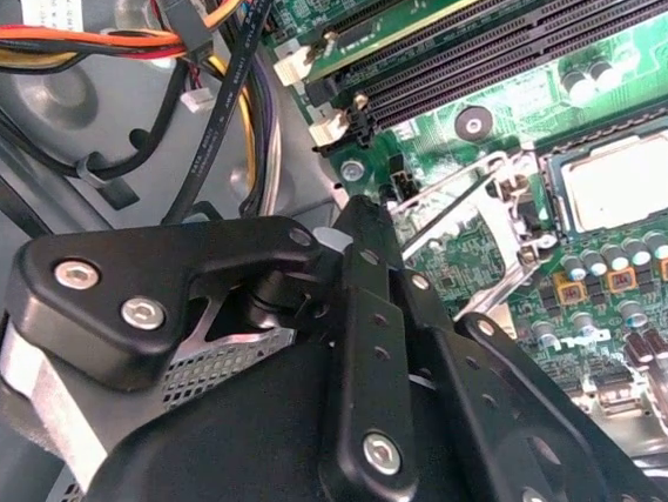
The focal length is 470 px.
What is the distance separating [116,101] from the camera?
0.170 m

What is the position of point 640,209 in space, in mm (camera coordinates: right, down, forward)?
(106, -14, 160)

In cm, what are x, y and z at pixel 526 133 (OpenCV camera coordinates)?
(6.4, -3.9, 15.4)

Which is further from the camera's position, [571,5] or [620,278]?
[620,278]

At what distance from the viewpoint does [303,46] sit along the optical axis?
0.131 metres

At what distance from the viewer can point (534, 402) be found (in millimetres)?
95

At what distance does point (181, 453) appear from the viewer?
5.6 cm

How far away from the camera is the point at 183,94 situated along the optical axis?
15.1cm

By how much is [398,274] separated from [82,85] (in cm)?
13.5

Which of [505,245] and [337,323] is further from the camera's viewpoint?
[505,245]

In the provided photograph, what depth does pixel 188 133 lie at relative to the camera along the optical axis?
175 millimetres

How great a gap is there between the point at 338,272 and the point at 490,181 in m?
0.078

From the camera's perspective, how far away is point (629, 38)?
0.133 meters

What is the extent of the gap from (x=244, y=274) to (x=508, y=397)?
0.196 ft

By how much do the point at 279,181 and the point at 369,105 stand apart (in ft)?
0.176

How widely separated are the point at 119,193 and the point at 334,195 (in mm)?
92

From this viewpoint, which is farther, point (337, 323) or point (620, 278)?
point (620, 278)

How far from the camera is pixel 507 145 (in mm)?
157

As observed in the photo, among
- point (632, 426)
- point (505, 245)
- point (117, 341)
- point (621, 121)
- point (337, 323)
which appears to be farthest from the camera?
point (632, 426)

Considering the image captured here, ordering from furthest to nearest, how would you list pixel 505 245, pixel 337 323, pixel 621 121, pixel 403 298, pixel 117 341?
pixel 505 245 > pixel 621 121 > pixel 403 298 > pixel 337 323 > pixel 117 341

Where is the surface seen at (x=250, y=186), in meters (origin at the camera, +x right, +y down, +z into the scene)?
(-0.029, -0.023, 0.163)

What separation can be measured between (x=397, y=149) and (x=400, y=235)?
36 mm

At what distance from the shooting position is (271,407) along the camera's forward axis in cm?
6.9
